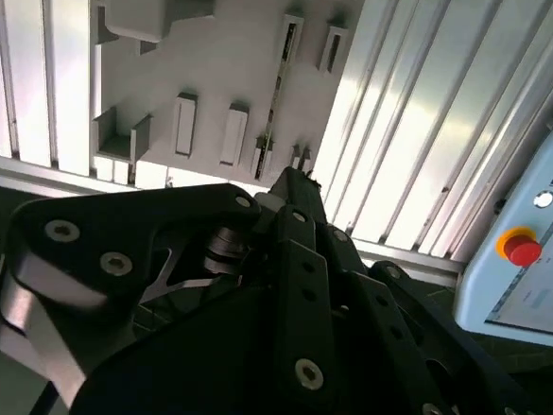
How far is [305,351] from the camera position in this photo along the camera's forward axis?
0.07m

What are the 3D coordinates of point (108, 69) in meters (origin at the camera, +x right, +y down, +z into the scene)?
(-0.148, -0.122, 0.328)

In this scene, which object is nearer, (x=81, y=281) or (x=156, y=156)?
(x=81, y=281)

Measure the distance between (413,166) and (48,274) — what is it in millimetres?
360

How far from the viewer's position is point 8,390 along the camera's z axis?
1.39 meters

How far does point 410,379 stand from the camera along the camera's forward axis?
71 mm

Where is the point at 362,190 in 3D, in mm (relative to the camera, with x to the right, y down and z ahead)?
(89, -17, 389)

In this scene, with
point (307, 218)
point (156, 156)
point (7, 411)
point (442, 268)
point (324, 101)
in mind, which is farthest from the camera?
point (7, 411)

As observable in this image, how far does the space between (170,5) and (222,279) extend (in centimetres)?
15.1

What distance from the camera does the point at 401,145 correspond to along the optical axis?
36.3cm

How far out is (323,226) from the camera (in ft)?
0.43

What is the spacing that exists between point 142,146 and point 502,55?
0.33 metres

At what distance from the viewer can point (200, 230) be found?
102mm

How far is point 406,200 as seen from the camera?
394 mm

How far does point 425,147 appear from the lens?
0.36 m

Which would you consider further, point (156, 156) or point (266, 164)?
point (156, 156)

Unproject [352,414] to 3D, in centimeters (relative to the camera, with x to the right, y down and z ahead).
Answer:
(1.4, 3.8, 6.8)

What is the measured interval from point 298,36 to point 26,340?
0.28 metres

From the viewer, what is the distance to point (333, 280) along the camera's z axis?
0.11 metres

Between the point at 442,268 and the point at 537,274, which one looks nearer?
the point at 537,274

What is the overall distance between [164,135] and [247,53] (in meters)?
0.11

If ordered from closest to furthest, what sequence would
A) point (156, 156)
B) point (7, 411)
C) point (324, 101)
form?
point (324, 101)
point (156, 156)
point (7, 411)

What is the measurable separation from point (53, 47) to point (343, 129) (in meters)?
0.27
